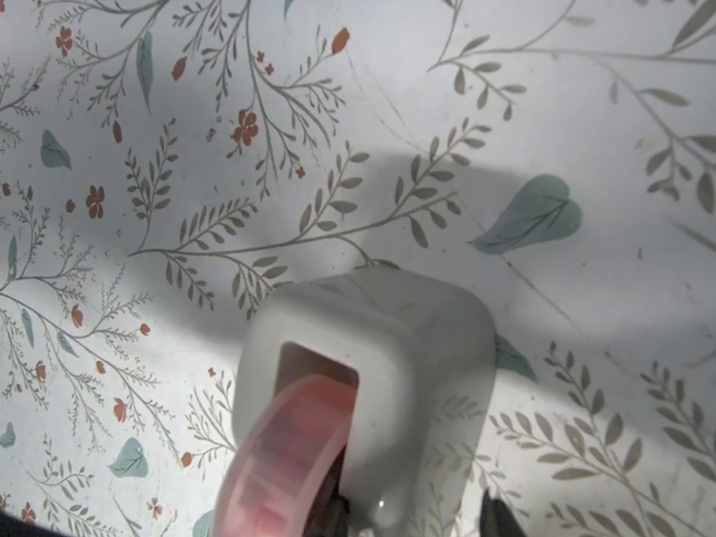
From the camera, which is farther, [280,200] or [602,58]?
[280,200]

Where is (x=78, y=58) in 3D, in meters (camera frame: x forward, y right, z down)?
(0.239, -0.139, -0.099)

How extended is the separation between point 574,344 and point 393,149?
0.266 ft

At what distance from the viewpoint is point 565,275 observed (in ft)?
0.357

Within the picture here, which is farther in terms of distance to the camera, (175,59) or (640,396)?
(175,59)

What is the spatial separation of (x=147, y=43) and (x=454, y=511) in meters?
0.223

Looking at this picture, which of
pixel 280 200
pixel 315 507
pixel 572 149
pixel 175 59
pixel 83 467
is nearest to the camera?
pixel 315 507

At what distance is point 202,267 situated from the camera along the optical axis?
0.192m

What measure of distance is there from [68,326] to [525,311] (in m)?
0.250

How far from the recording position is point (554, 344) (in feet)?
0.363

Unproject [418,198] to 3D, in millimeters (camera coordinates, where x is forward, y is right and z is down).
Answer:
(134, 21, -21)

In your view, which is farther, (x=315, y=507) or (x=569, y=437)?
(x=569, y=437)

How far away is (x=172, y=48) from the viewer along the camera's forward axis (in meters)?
0.199

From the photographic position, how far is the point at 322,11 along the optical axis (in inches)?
6.04

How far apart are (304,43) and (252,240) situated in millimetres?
72

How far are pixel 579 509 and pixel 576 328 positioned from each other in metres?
0.049

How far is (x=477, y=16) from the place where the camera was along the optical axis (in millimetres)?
122

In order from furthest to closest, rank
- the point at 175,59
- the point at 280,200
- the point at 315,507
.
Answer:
the point at 175,59 > the point at 280,200 > the point at 315,507

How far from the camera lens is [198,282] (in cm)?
19.4

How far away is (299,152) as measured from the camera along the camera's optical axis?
16.1cm

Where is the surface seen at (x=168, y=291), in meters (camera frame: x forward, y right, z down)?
(0.205, -0.085, 0.011)

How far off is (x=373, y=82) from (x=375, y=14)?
21 mm

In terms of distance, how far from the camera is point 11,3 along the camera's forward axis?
0.900 ft
